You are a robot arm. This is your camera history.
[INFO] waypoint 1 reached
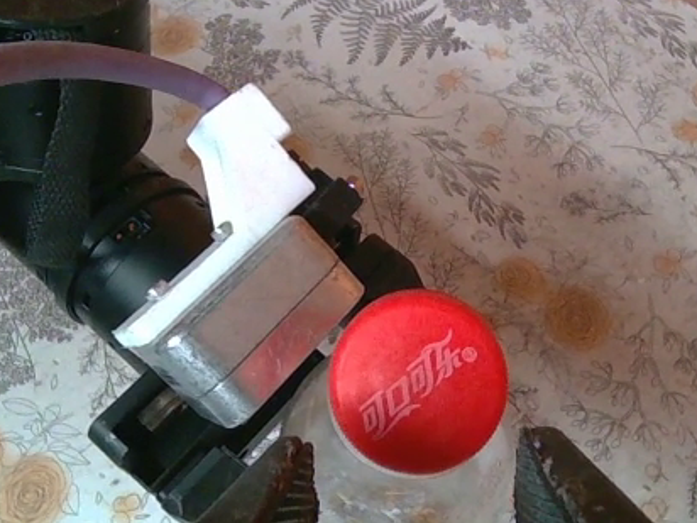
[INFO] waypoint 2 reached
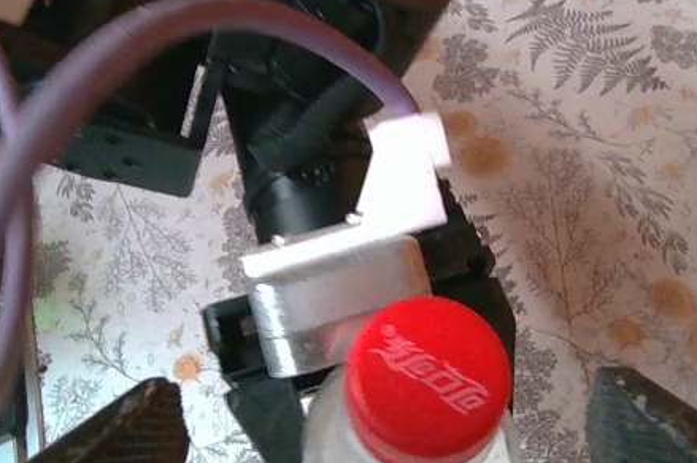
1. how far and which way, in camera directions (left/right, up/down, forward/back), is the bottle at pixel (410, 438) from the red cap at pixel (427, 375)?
0.003 m to the left, 0.009 m down, 0.004 m back
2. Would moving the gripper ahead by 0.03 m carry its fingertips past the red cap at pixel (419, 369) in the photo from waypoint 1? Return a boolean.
True
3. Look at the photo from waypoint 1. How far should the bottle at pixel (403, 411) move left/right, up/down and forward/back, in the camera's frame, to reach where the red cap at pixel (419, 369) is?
0.002 m to the right, 0.006 m up, 0.001 m forward
